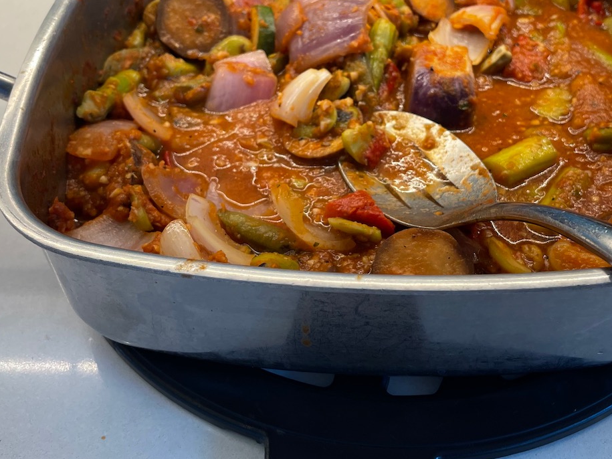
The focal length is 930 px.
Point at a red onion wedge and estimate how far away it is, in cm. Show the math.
Position in the image: (112, 233)
Endpoints: (68, 233), (154, 238)
Span in pixels = sqrt((154 - 68)**2 + (238 - 233)**2) = 86 px
Real span ~ 3.1 cm
Depth = focal length * real span / span in pixels = 930 * 3.1 / 86 = 33.5 cm
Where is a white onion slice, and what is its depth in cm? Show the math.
Position in the image: (302, 227)
Endpoints: (270, 191), (348, 250)
Span in pixels = sqrt((348 - 270)**2 + (250 - 191)**2) = 98 px
Real span ~ 3.7 cm
Depth = focal length * real span / span in pixels = 930 * 3.7 / 98 = 35.1 cm
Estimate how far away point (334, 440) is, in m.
0.30
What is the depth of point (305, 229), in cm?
34.8
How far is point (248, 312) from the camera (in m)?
0.28
